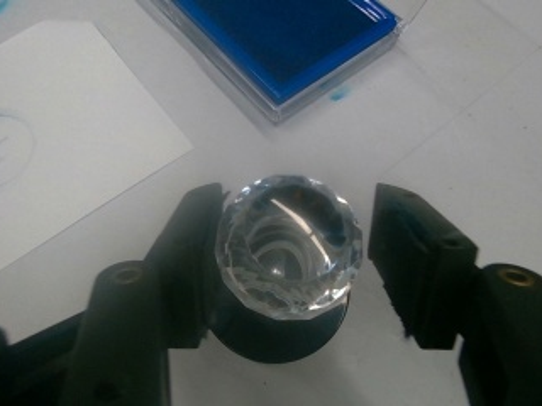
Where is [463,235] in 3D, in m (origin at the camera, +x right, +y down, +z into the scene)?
(0.040, 0.007, 0.076)

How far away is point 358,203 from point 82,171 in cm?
12.3

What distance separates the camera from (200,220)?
8.6 cm

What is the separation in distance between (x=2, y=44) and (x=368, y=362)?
22.8cm

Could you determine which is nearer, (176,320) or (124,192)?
(176,320)

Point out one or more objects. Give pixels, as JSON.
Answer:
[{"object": "stamp", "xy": [288, 254]}]

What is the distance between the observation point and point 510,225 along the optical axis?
167 mm

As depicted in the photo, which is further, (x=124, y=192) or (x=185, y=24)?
(x=185, y=24)

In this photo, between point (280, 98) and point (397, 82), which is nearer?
point (280, 98)

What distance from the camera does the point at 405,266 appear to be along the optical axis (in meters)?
0.084

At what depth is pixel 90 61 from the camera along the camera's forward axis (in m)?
0.184

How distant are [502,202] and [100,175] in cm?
18.3

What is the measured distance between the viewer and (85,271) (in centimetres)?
14.5

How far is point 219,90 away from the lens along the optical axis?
0.184 metres

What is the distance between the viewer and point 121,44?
19.1 centimetres

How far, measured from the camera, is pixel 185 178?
16.4 centimetres

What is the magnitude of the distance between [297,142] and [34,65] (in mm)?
136

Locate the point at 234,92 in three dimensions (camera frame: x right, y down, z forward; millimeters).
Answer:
(-18, -55, 183)
